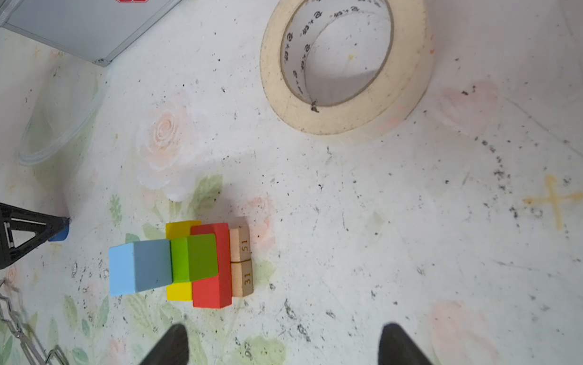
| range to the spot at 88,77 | 428 mm. |
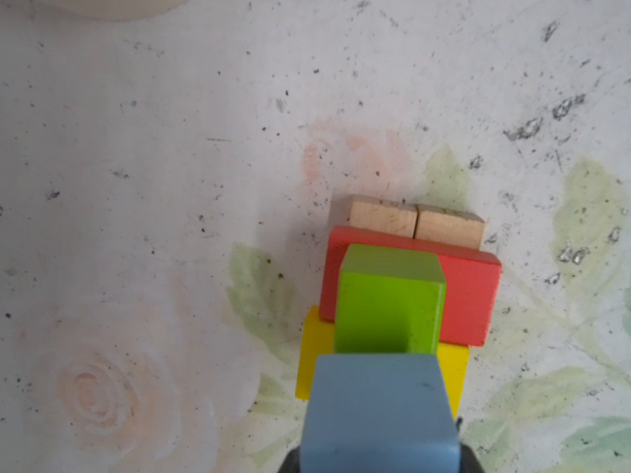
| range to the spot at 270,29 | 161 mm. |
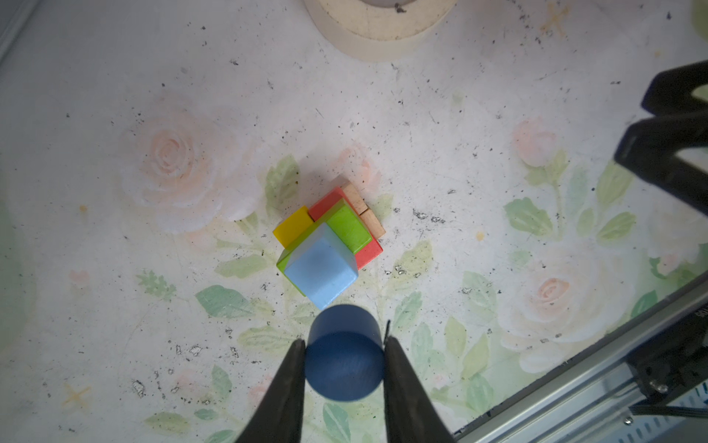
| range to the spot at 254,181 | 212 mm. |
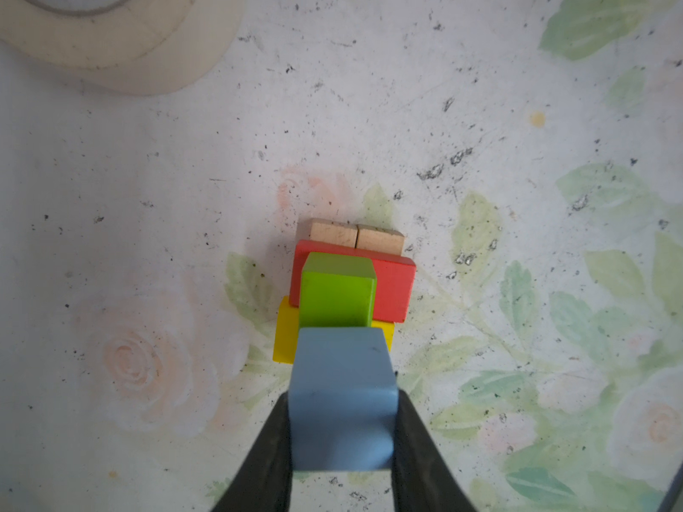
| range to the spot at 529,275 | 172 mm. |
